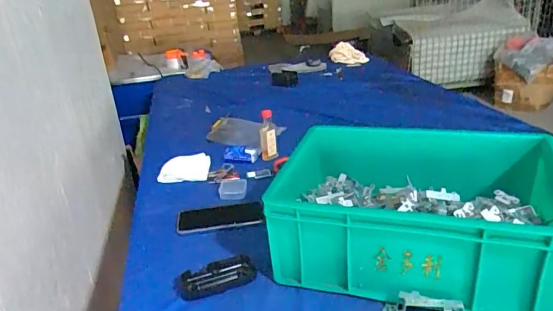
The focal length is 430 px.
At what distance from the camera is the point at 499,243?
1.653 ft

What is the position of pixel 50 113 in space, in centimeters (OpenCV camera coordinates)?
(-61.0, -11.2, 116.1)

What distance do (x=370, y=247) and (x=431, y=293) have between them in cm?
10.1

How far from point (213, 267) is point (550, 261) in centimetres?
44.3

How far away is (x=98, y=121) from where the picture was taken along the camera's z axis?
1523 millimetres

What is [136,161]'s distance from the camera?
1.64m

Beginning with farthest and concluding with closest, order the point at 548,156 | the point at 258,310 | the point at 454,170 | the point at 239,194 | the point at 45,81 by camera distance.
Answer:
the point at 45,81 → the point at 239,194 → the point at 454,170 → the point at 548,156 → the point at 258,310

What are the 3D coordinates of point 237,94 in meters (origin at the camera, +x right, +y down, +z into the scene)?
(-0.139, -0.215, 1.552)

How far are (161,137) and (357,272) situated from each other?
106.0cm

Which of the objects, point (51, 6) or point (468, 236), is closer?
point (468, 236)

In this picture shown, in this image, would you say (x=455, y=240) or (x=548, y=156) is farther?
(x=548, y=156)

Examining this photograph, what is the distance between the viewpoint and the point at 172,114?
1.52m

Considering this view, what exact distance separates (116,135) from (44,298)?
829mm

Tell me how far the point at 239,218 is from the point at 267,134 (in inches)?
11.13

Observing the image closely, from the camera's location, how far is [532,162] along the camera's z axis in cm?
69.7

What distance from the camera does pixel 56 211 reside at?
1084 millimetres

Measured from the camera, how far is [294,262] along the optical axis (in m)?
0.62

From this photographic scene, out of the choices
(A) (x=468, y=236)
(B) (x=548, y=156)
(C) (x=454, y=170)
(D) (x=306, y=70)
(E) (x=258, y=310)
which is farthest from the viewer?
(D) (x=306, y=70)

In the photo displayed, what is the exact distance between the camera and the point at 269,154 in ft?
3.41

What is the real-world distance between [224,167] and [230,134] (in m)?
0.20

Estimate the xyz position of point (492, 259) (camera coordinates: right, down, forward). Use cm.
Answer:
(25.5, 12.3, 51.5)

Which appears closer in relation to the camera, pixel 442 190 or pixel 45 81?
pixel 442 190

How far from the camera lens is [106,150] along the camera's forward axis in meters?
1.58
